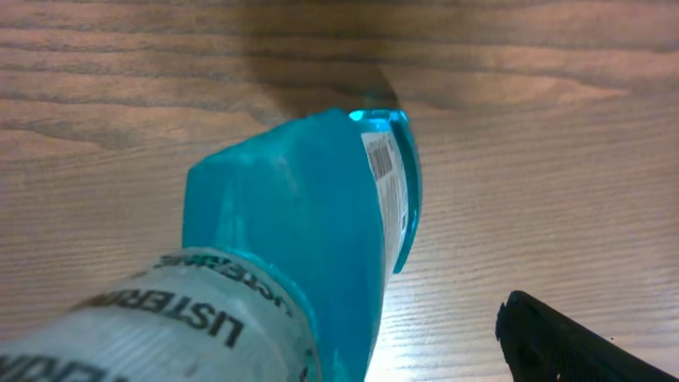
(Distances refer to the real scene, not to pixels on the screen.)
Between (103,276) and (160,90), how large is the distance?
4.18 inches

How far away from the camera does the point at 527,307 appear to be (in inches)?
3.26

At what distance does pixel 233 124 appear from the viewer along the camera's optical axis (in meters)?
0.177

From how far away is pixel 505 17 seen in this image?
6.95 inches

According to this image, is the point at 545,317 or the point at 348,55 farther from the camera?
the point at 348,55

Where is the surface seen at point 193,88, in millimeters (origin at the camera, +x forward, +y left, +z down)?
(172, 75, -52)

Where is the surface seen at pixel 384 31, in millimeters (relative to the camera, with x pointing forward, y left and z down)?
(174, -21, -81)

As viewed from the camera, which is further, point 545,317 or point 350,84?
point 350,84

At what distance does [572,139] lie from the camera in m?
0.192

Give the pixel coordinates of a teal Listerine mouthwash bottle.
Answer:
[297,222]

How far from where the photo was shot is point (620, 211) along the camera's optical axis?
0.204 m

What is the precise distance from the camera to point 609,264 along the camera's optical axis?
0.693ft

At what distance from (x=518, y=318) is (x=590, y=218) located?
158mm

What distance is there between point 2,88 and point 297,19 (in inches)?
5.78

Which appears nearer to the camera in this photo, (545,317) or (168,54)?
(545,317)

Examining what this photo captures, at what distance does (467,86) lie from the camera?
7.17 inches

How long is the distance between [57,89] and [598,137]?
11.30 inches

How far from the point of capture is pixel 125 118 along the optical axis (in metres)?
0.172
